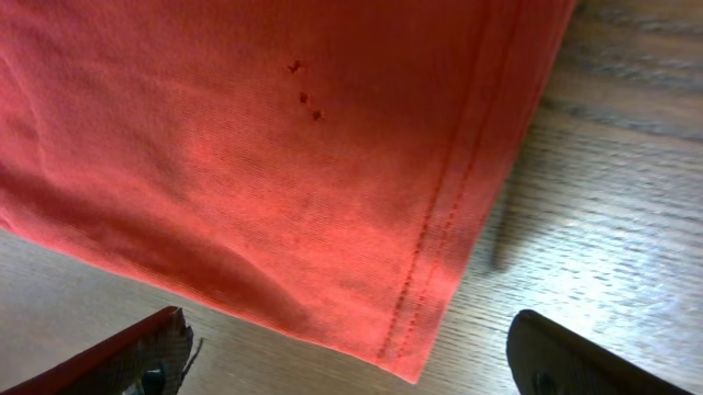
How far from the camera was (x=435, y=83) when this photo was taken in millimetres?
89

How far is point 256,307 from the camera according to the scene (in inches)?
5.45

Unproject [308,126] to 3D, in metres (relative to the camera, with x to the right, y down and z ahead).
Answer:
(-0.012, -0.020, 0.102)

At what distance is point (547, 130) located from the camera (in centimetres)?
8.8

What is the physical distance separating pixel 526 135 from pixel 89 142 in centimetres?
14.0

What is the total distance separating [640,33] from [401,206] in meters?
0.067

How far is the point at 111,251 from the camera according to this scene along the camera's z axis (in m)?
0.144

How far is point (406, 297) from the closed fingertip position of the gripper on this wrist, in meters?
0.030

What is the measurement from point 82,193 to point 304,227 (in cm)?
9.2

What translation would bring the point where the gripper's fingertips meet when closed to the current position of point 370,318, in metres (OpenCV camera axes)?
(0.008, 0.008, 0.031)

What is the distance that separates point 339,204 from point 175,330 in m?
0.055

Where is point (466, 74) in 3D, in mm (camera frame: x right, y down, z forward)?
(29, -30, 86)

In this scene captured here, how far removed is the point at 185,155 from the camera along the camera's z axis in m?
0.116

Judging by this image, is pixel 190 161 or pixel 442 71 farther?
pixel 190 161

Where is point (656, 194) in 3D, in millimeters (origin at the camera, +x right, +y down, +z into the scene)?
(77, 0, 88)

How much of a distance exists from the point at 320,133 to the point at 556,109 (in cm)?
6.1

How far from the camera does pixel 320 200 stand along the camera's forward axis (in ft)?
0.363

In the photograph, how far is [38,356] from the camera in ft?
0.705

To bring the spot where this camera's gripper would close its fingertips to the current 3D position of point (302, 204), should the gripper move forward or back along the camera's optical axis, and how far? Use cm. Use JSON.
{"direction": "forward", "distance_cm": 1.8}

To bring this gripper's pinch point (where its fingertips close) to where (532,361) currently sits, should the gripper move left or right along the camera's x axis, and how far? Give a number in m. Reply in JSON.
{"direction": "right", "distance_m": 0.044}

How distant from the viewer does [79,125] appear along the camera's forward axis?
12.2 centimetres

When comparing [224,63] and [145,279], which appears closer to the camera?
[224,63]

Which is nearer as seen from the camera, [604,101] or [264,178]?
[604,101]

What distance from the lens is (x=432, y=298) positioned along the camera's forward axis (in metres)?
0.115

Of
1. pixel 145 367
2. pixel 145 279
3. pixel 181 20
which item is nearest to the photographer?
pixel 145 367

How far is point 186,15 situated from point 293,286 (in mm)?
92

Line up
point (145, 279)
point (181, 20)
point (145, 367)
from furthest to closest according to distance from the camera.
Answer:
point (145, 279)
point (181, 20)
point (145, 367)
